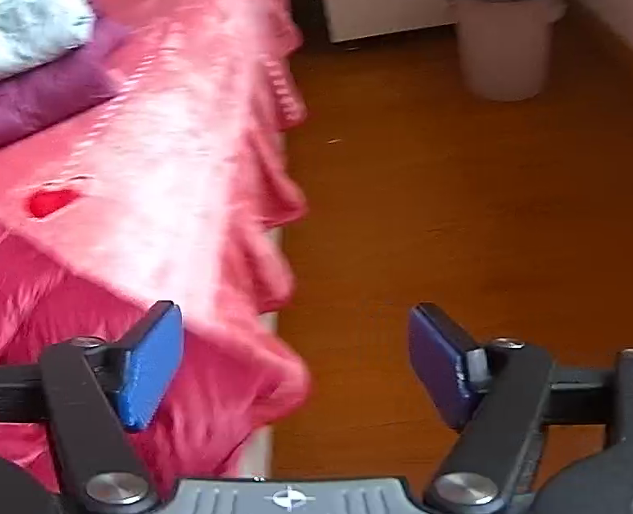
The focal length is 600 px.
Operator: From where this photo was taken, how far away is pixel (602, 197) in inches? Roughly is fine. Digits only.
Robot: 39
Operator: In this image, is pixel (598, 172) over 90 in away from the camera?
Robot: No.
Operator: Relative to the camera, is pixel (379, 33) farther off than pixel (73, 420)?
Robot: Yes.
